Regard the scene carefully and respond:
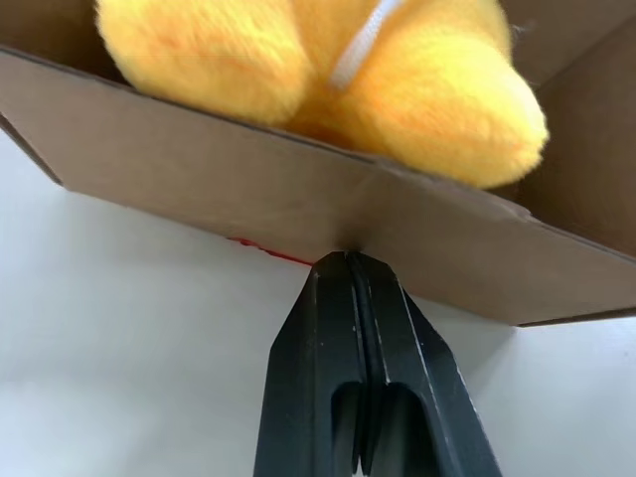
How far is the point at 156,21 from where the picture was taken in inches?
2.49

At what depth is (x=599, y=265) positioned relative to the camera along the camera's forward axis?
73 millimetres

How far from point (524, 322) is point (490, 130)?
0.266ft

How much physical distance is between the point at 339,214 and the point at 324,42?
0.110 ft

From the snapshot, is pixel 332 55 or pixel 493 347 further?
pixel 493 347

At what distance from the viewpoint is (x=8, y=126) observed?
0.257ft

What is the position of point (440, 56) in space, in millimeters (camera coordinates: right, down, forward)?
(23, -35, 74)

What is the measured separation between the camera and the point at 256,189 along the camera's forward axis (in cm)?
7.4

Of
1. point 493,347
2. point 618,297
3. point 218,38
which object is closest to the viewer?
point 218,38

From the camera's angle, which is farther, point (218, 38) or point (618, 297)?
point (618, 297)

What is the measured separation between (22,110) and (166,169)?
0.027 m

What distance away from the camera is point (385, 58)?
7.6 cm

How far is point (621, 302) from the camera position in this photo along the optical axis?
0.291 ft

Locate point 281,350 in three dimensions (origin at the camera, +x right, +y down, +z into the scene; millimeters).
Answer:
(-6, 18, 63)

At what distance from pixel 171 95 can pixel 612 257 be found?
82 millimetres

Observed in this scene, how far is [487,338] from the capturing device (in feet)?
0.432

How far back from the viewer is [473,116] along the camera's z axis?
0.231ft

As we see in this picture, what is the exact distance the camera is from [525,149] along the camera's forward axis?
73 mm

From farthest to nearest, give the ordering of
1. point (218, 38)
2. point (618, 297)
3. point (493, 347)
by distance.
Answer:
point (493, 347), point (618, 297), point (218, 38)

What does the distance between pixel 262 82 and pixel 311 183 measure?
1.9 centimetres

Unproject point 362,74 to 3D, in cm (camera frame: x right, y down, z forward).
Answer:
(0.9, -3.3, 7.8)

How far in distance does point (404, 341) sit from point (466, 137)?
0.038m

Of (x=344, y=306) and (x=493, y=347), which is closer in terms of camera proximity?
(x=344, y=306)
